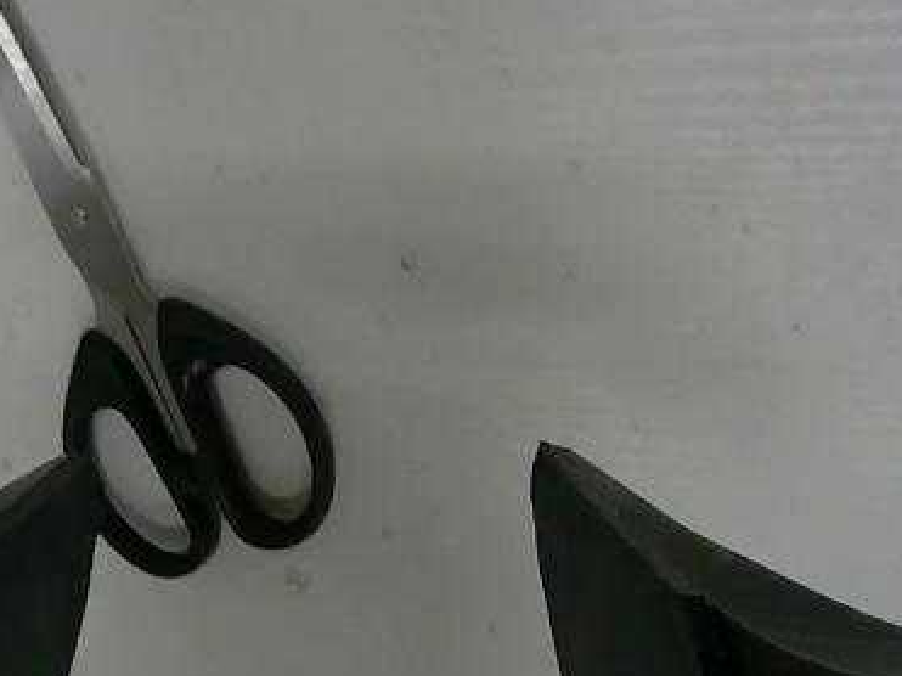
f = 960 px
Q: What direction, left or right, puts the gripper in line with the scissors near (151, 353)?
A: left
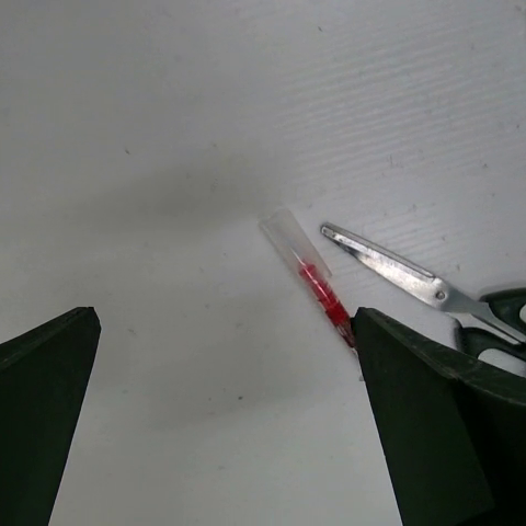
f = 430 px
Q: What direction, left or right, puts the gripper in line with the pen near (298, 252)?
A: right
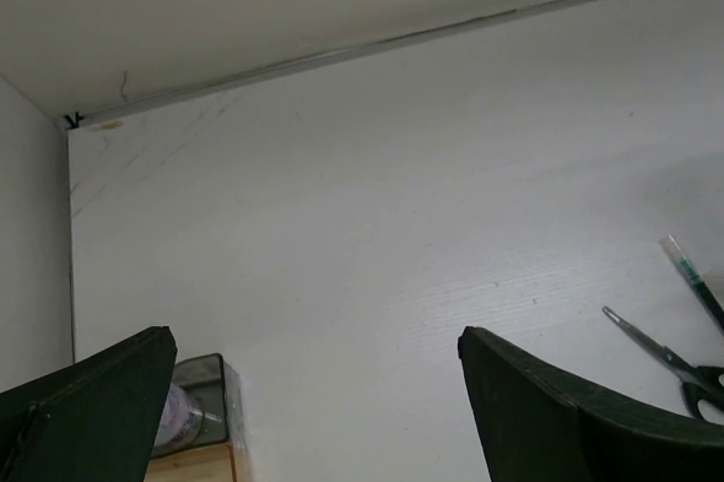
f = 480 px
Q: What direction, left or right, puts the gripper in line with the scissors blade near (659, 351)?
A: right
